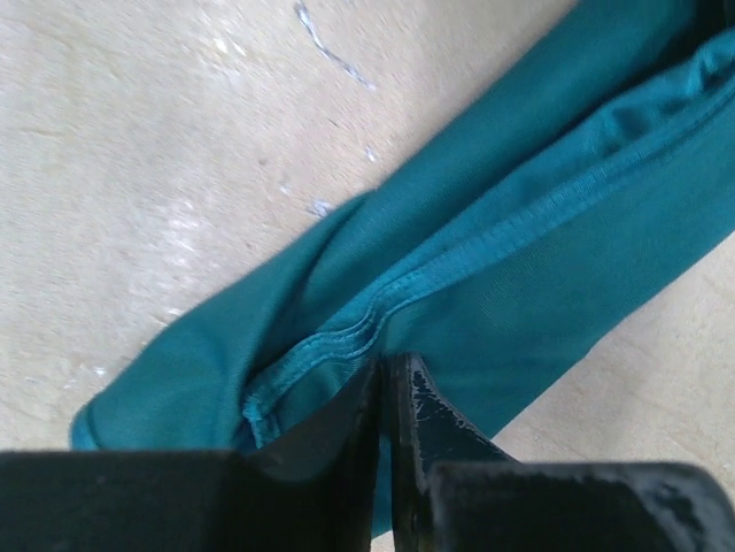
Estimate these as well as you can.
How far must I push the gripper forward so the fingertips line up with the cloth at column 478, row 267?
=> 2.3cm
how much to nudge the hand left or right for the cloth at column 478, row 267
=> Right 2.5cm
